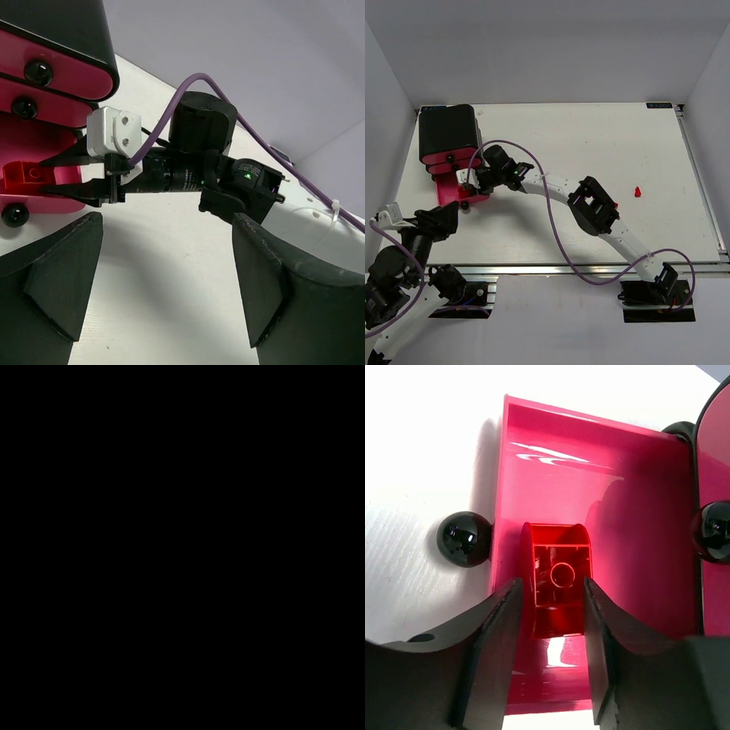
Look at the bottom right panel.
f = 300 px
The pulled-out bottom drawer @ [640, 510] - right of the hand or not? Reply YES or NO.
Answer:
YES
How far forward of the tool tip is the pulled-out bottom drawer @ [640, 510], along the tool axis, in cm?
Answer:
8
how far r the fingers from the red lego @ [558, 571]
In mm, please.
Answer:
8
